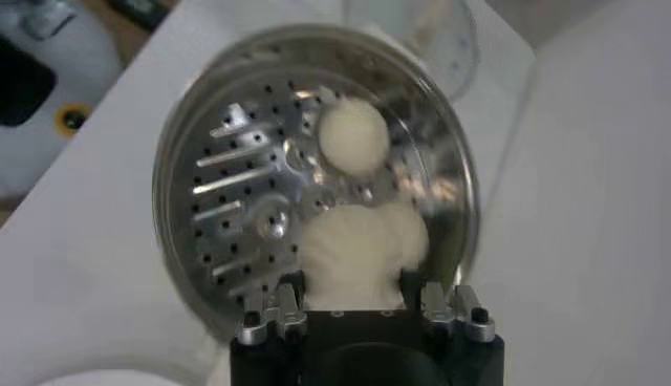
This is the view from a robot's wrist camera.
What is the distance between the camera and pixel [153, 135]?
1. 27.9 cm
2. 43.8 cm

2

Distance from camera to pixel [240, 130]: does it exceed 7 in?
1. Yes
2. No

1

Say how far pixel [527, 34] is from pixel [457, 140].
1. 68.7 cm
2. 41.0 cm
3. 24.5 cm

1

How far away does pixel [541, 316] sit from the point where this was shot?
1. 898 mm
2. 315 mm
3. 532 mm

3

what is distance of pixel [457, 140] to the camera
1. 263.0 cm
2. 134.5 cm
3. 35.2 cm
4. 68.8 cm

3

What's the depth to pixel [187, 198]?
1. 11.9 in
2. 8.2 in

1

